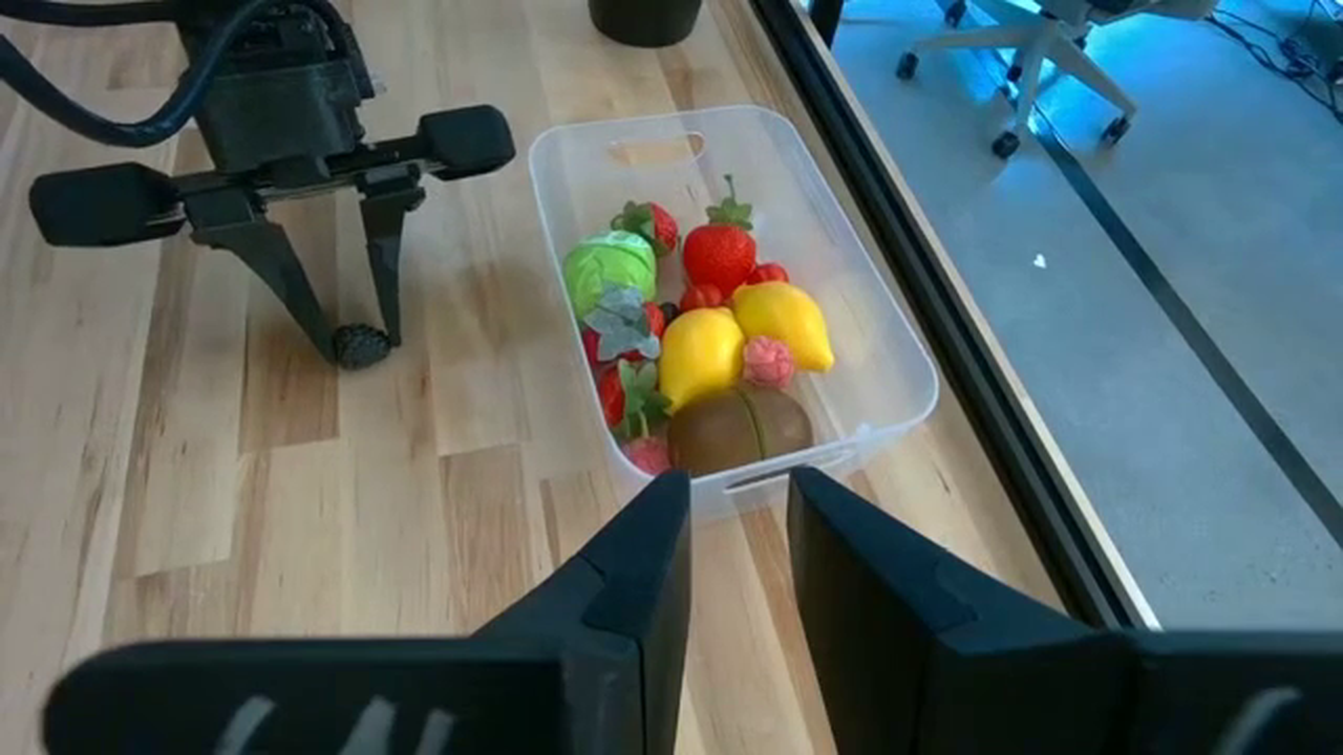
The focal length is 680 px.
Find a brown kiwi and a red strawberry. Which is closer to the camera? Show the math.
Brown kiwi: pixel (733, 428), depth: about 29.6 cm
Red strawberry: pixel (716, 254), depth: about 35.5 cm
Comparison: 29.6 < 35.5
Closer to the camera: brown kiwi
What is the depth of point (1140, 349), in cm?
154.1
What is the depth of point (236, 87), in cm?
25.1
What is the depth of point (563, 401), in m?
0.34
